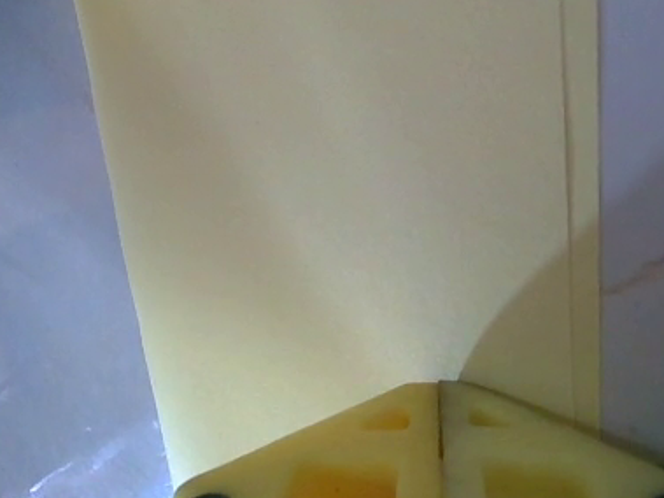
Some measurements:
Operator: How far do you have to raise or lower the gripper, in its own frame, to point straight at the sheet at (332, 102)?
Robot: 4.1 cm up.
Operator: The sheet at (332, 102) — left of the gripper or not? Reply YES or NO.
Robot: YES.
